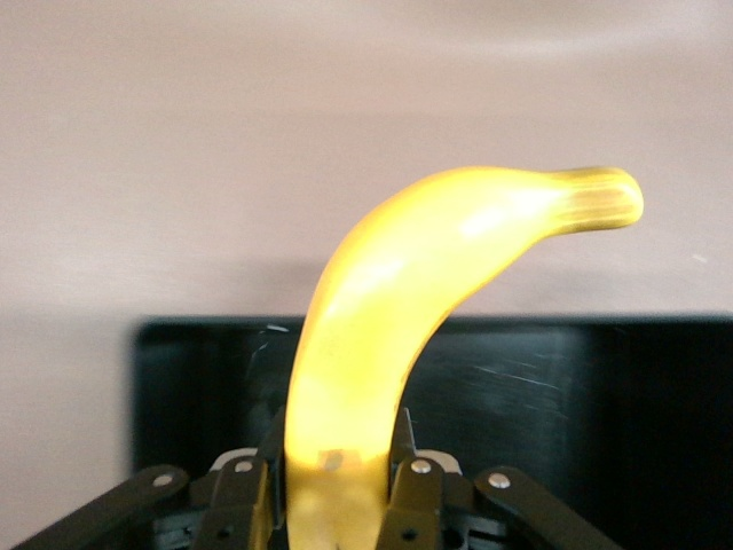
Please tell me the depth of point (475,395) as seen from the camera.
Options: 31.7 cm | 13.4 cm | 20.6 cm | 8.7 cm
31.7 cm
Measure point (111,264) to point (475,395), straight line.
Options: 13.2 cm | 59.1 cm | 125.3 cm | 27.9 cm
27.9 cm
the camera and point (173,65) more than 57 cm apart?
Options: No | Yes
No
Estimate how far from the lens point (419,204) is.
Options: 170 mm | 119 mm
119 mm
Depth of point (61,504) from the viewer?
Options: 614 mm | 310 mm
310 mm
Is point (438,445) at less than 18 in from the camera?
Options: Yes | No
Yes
